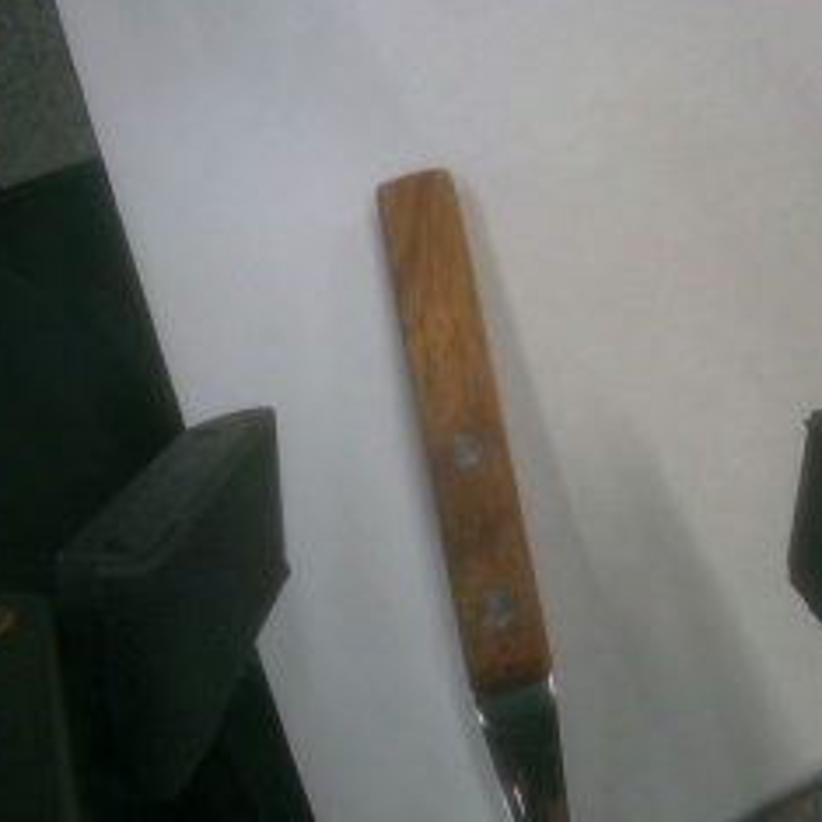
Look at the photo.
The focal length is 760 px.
please estimate depth for the handle near (491, 575)
0.120m

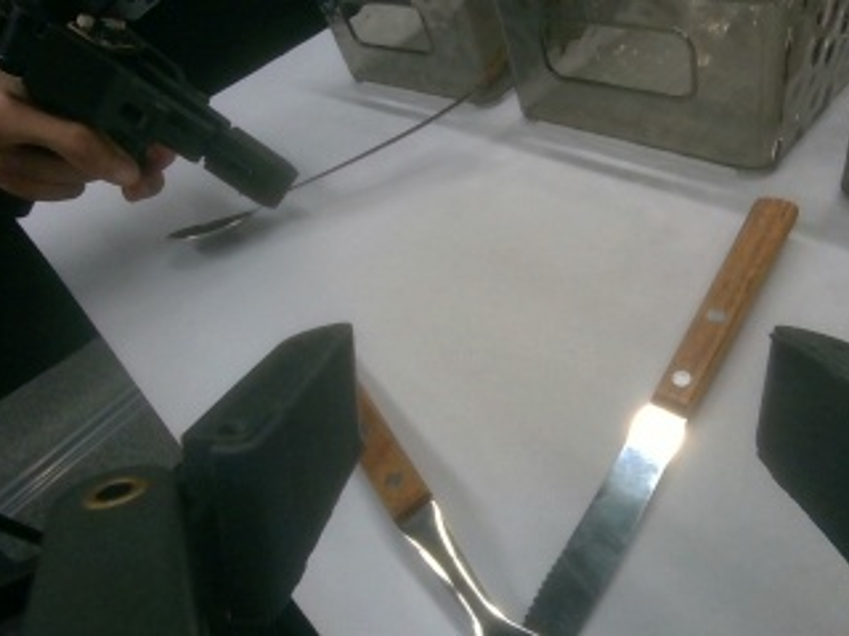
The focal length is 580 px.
please estimate depth for the handle near (744, 271)
0.202m

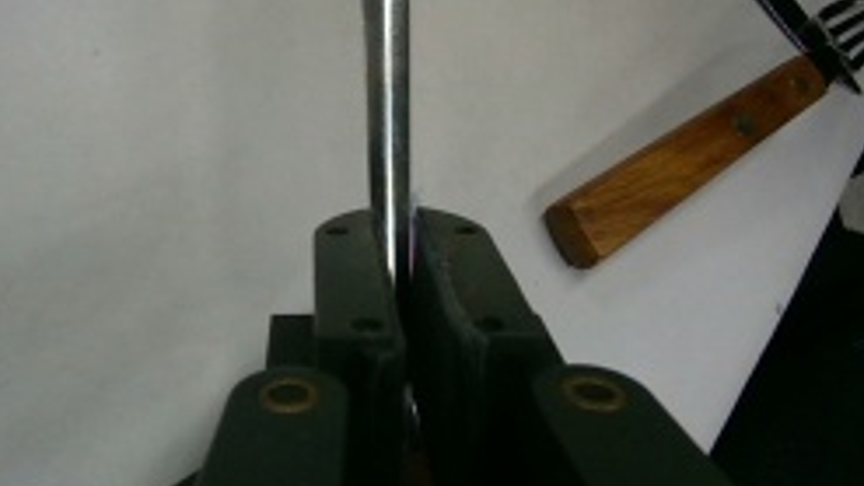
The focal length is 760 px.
please estimate depth for the wooden handle near (624, 201)
0.169m

